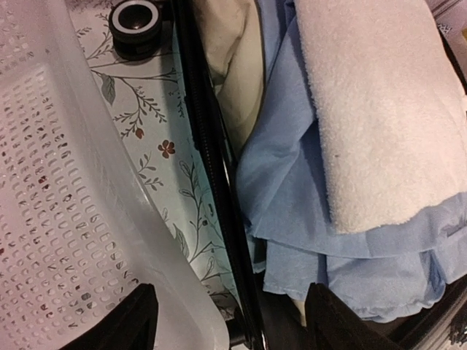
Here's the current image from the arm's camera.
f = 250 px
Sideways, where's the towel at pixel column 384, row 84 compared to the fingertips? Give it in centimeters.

7.9 centimeters right, more or less.

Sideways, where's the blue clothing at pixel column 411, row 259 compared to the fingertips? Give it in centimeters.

11.9 centimeters right, more or less.

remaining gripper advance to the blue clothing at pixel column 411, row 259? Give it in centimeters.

About 2.9 centimeters, forward only.

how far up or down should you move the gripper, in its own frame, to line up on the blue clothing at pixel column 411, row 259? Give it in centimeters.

Move 2.1 centimeters down.

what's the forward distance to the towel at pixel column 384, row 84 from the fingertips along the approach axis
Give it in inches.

2.1 inches from the fingertips.

